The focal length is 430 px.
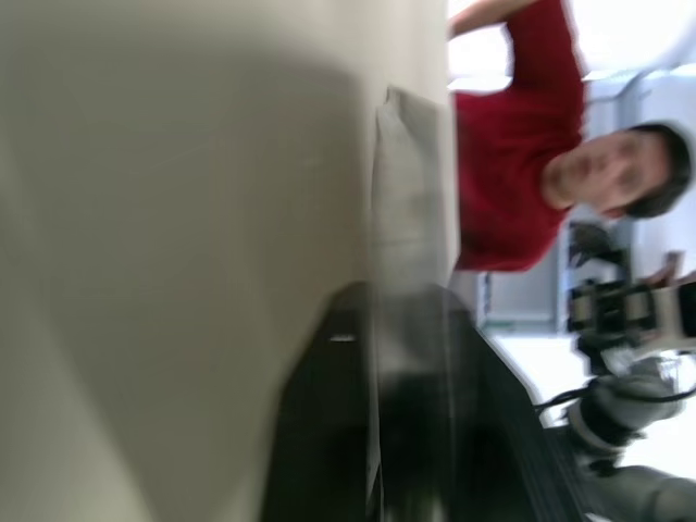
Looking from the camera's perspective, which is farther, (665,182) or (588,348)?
(665,182)

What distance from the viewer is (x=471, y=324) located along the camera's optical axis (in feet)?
0.24

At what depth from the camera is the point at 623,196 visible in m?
0.88

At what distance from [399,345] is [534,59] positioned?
1.04m

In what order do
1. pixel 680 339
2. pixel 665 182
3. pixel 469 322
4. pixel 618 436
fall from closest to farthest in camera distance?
pixel 469 322 < pixel 680 339 < pixel 618 436 < pixel 665 182

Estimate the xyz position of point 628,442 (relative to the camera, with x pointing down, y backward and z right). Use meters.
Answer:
(0.171, -0.401, 0.265)

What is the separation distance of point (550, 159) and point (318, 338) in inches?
40.06

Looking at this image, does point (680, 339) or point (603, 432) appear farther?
point (603, 432)

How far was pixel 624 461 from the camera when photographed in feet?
1.35

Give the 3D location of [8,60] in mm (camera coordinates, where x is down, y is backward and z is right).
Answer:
(-36, -75, -60)

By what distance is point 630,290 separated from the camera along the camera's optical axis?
321 millimetres

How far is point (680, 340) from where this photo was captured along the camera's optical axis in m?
0.30

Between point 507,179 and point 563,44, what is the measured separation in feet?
1.01

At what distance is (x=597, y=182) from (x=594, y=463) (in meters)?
0.66

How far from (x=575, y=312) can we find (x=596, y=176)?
0.67m

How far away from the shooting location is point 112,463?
93 millimetres

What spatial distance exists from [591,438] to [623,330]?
0.16 meters

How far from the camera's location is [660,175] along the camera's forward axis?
2.835 ft

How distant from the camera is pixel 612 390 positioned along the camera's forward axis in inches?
15.58

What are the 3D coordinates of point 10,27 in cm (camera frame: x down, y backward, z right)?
(-4.2, -7.5, -6.0)

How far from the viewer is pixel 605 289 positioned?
33.3cm

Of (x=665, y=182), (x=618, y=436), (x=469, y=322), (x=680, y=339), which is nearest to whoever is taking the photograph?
(x=469, y=322)
